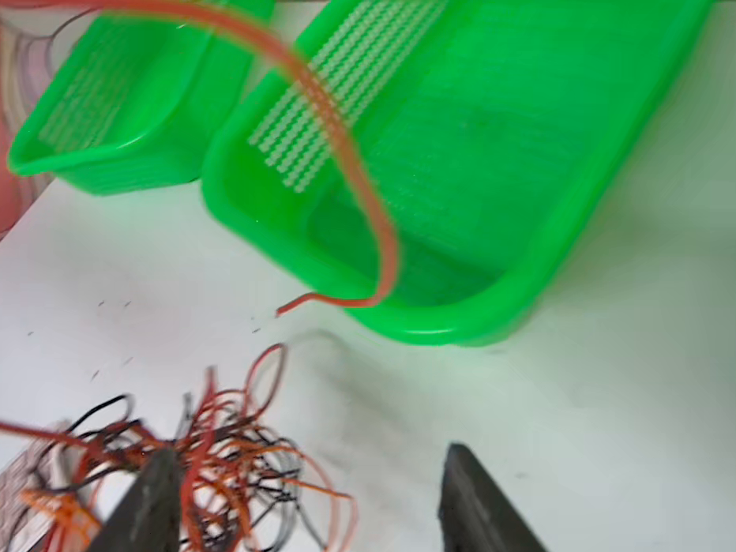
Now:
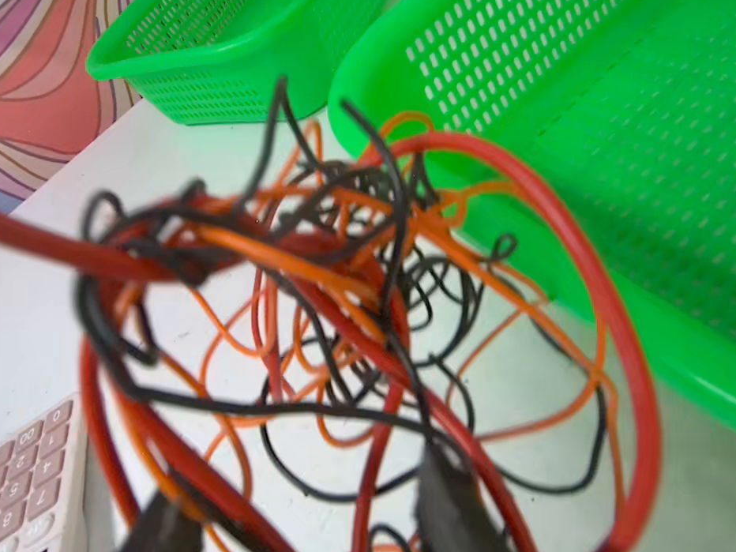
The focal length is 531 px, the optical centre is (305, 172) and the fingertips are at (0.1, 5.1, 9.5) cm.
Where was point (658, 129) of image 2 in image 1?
[412, 162]
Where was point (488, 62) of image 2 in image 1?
[308, 133]
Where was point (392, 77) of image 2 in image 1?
[241, 157]
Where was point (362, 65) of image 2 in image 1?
[220, 153]
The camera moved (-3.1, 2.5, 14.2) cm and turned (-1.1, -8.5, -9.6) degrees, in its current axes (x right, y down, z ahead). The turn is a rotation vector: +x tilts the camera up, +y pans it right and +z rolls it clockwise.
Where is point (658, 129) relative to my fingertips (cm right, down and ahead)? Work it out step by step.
Same point in image 1: (412, 162)
Lens distortion: small
With the camera's turn undone = (412, 162) rotated by (1.1, 8.5, 9.6) degrees = (498, 177)
Shift in x = 498 − 658 = -160 px
Pixels from centre = 498 − 305 = 193 px
Depth = (focal length × move right − pixels from centre × move ahead) ÷ shift = (531 × (-3.1) − 193 × 14.2) ÷ (-160) = (-1646.1 − 2740.6) ÷ (-160) = -4386.7 ÷ (-160) = 27.4 cm
Right of the camera = (x − centre x) × depth ÷ focal length = (658 − 305) × 27.4 ÷ 531 = 18.2 cm
Down from the camera = (y − centre y) × depth ÷ focal length = (129 − 172) × 27.4 ÷ 531 = -2.2 cm
From the fingertips = (right, down, depth) − fingertips = (18.2, -2.2, 27.4) − (0.1, 5.1, 9.5) = (18.1, -7.3, 17.9) cm
If I closed now, would that point be between the fingertips? no
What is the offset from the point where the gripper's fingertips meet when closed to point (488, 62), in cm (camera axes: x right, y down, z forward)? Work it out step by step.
Same point in image 1: (308, 133)
Lens distortion: small
With the camera's turn undone = (308, 133) rotated by (1.1, 8.5, 9.6) degrees = (395, 130)
Shift in x = 395 − 488 = -93 px
Pixels from centre = 395 − 305 = 90 px
Depth = (focal length × move right − pixels from centre × move ahead) ÷ shift = (531 × (-3.1) − 90 × 14.2) ÷ (-93) = (-1646.1 − 1278) ÷ (-93) = -2924.1 ÷ (-93) = 31.4 cm
Right of the camera ≈ 10.9 cm
Down from the camera ≈ -6.1 cm
From the fingertips = (right, down, depth) − fingertips = (10.9, -6.1, 31.4) − (0.1, 5.1, 9.5) = (10.8, -11.2, 21.9) cm
If I closed now, would that point be between the fingertips? no
